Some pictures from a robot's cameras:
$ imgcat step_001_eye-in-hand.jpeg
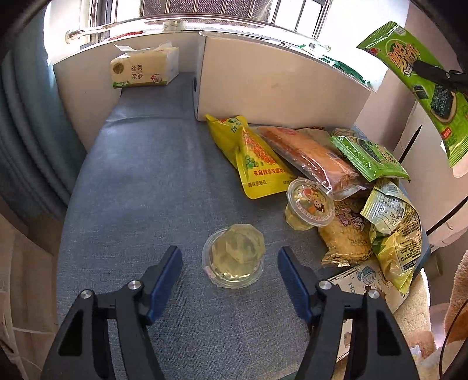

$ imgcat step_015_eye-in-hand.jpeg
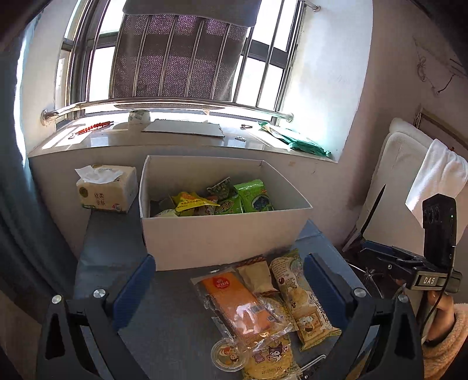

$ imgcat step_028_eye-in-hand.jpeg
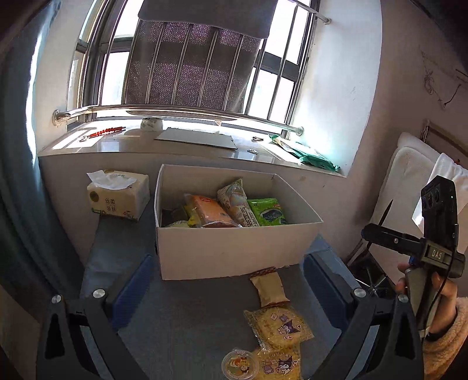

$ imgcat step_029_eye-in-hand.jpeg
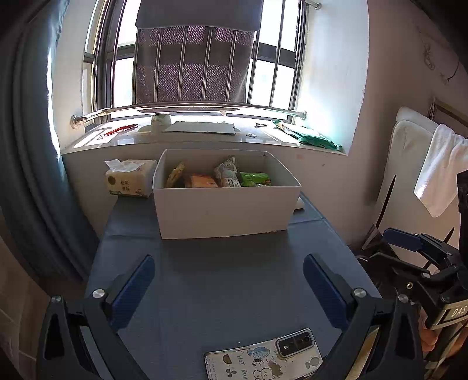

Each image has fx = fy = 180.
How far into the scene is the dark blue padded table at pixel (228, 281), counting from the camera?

28.8 cm

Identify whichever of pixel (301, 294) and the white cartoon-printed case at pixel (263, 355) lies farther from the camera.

pixel (301, 294)

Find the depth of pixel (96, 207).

56.8 cm

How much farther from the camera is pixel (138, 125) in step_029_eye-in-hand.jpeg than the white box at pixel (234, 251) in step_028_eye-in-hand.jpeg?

43.8 cm

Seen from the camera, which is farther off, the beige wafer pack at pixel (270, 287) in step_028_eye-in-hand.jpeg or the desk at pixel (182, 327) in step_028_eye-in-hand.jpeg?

the beige wafer pack

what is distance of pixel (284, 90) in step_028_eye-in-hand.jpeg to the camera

87.5 cm

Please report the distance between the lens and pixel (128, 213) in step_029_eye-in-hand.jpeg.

39.3 cm

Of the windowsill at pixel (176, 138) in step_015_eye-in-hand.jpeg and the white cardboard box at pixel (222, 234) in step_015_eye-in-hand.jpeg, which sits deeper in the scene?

the windowsill

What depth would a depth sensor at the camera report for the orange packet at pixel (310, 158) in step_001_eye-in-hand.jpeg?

15.8 cm

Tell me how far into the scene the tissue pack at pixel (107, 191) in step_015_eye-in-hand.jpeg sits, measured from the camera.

31.6 cm

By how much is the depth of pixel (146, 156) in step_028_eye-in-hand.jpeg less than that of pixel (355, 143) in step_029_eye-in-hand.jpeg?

21.9 cm

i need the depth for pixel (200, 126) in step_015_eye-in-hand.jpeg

62.4 cm

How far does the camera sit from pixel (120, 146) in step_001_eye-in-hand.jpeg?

17.7 cm

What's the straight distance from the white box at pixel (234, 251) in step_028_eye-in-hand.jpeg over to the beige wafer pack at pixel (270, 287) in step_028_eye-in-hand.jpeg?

9.9 cm

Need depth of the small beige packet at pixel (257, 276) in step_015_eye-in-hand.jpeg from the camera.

28.4 cm

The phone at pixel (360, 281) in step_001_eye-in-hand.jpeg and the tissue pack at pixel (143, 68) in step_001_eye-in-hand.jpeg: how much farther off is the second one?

12.9 cm

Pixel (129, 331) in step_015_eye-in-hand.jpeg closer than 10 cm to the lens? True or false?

false

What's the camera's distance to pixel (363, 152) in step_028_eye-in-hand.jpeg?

62.9 cm

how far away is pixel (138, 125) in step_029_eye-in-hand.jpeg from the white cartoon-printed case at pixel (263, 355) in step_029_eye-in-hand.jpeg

90.2 cm

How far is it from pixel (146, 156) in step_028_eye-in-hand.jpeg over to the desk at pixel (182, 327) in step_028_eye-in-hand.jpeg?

39.5 cm

